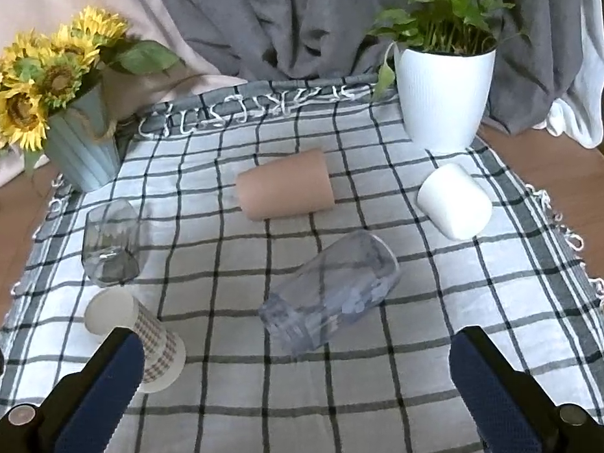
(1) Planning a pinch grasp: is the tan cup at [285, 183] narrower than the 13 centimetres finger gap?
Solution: Yep.
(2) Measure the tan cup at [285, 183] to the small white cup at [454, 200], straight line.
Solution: 18.4 centimetres.
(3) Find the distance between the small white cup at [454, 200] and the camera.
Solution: 38.9 centimetres.
